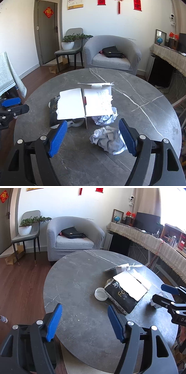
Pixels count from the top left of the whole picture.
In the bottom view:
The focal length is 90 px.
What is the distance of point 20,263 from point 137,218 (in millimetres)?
2261

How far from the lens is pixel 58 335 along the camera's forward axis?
11.0 centimetres

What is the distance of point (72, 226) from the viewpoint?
3.945 feet

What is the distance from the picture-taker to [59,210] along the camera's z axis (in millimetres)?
1023

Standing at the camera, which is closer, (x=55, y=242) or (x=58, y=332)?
(x=58, y=332)

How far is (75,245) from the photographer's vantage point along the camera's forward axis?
3.175 ft

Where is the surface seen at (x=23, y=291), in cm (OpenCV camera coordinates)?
(-71.9, 10.2, 69.3)

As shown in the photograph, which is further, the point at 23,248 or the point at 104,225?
the point at 104,225

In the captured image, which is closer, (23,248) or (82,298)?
(82,298)

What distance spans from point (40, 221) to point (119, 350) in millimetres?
1494

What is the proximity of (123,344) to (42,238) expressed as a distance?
5.569 feet

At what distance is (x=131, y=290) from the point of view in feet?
0.55

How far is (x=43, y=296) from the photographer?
0.517ft

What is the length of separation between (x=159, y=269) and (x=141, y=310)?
1.12 m

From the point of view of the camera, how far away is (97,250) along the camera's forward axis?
1.331 ft

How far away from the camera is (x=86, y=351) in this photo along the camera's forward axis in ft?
0.33

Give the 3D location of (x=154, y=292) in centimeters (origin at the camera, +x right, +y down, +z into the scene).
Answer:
(21.8, 4.0, 25.1)
